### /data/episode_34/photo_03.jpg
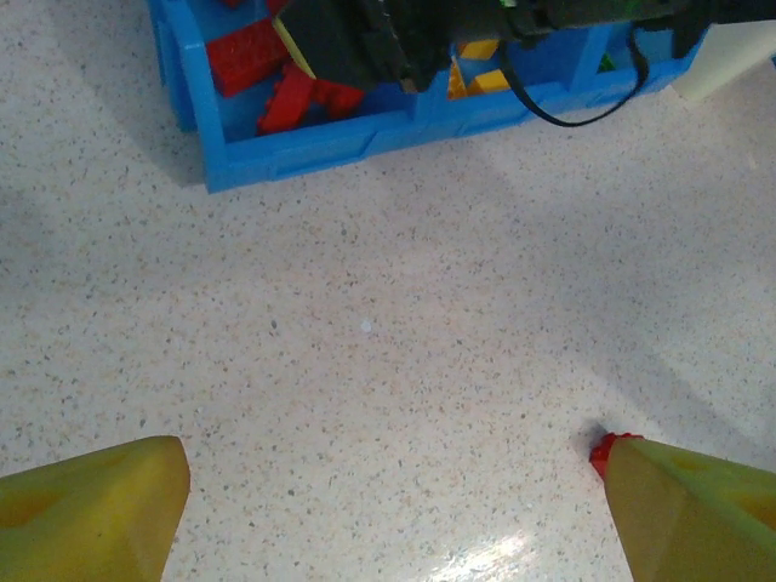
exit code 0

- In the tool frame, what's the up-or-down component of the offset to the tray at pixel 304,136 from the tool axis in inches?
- up by 0.9 in
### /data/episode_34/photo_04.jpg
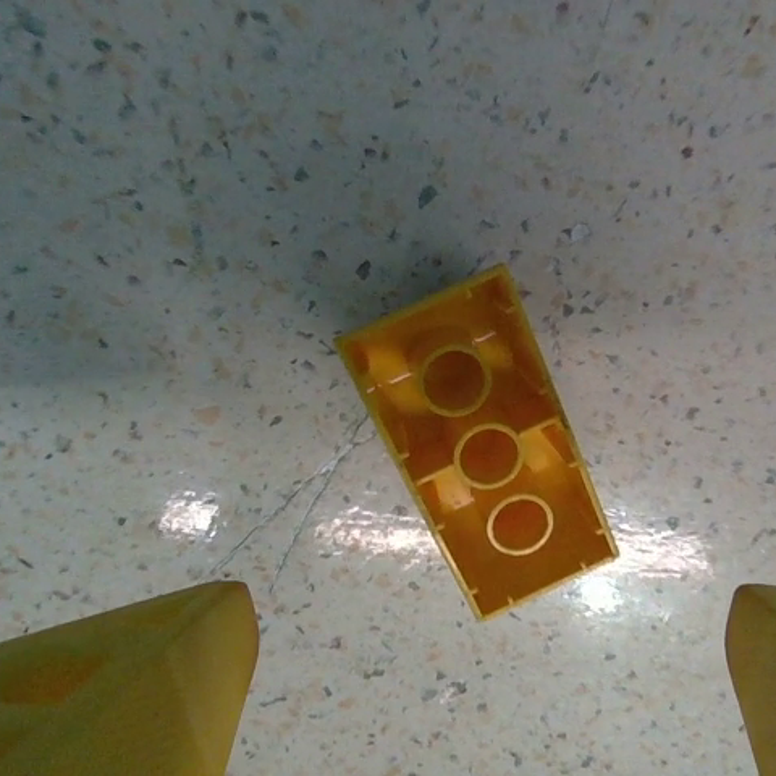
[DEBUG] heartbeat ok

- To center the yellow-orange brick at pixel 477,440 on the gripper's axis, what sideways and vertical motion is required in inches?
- left by 0.1 in; up by 0.4 in
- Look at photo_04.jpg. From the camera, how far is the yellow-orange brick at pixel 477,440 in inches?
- 4.7 in
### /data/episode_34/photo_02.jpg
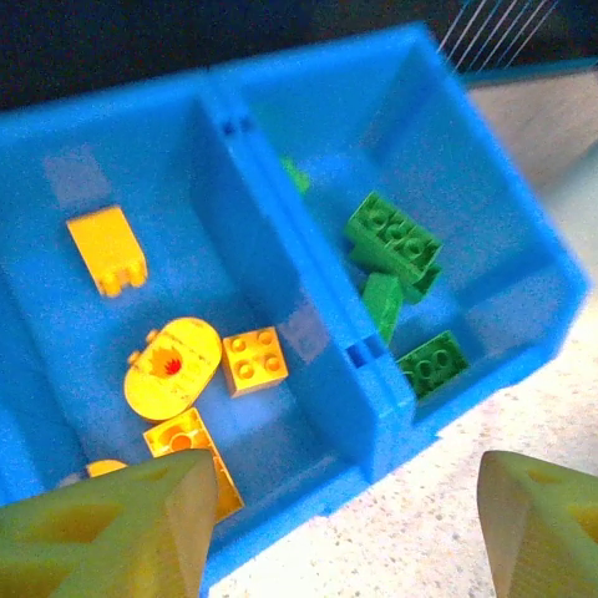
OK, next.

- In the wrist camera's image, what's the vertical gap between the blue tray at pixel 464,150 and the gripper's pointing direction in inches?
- up by 0.6 in
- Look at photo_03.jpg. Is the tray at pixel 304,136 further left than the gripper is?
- yes
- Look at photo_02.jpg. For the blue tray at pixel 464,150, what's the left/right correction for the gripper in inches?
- right by 3.0 in
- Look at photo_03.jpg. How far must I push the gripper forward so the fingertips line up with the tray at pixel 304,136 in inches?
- 9.6 in
